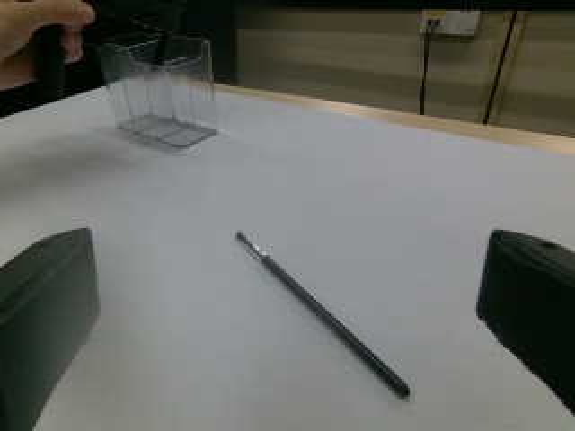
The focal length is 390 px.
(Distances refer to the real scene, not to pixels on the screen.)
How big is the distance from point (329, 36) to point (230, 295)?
1525mm

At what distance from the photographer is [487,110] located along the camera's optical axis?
4.637ft

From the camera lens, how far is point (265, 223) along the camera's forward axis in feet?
0.959

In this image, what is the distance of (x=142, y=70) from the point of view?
0.383 meters

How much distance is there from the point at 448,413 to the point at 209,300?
13.1 centimetres

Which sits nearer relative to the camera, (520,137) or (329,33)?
(520,137)

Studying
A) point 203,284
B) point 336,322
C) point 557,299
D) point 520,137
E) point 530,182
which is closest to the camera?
point 557,299

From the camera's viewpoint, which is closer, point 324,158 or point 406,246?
point 406,246

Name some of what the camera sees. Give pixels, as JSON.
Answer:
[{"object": "clear box", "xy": [160, 88]}]

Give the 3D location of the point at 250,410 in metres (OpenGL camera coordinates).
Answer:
(-0.017, -0.086, -0.172)

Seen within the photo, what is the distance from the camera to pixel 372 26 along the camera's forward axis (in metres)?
1.450

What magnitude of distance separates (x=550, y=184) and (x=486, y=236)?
10.4cm

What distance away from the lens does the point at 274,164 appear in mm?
377

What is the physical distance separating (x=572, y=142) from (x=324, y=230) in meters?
0.333

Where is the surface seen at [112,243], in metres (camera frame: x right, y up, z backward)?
(-0.128, -0.020, -0.273)

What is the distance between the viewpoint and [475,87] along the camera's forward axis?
1.395 m

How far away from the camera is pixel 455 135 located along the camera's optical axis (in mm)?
424

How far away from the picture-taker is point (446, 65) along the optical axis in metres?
1.397
